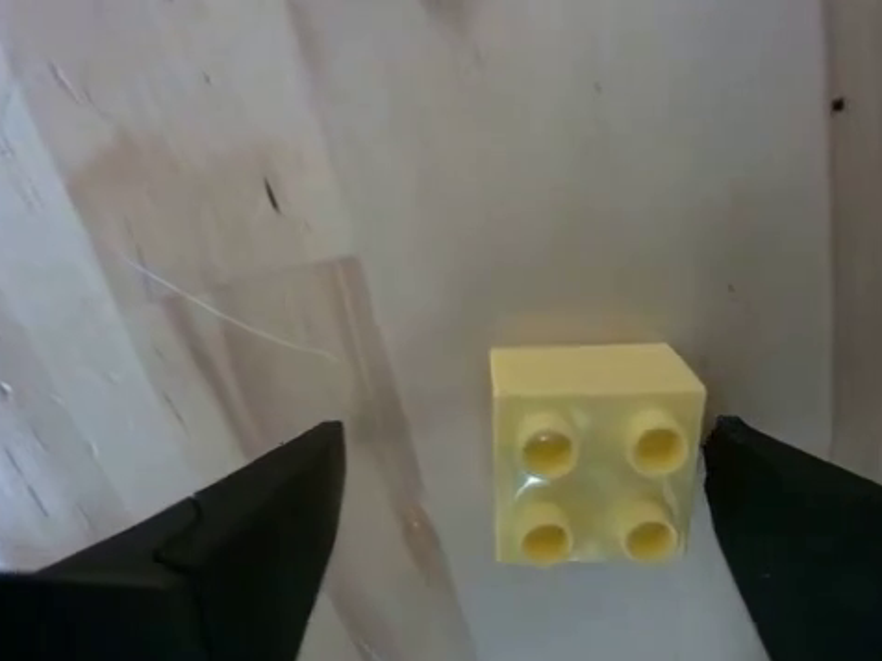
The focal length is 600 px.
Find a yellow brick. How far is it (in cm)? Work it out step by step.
Location: (597, 450)
Endpoints: (597, 345), (601, 562)
Size in the image = sqrt((601 - 597)^2 + (562 - 345)^2) = 217 px
Real size: about 3.6 cm
Depth = focal length * real size / size in the image = 600 * 3.6 / 217 = 10.0 cm
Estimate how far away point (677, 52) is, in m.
0.091
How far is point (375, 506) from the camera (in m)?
0.119
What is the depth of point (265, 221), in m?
0.099
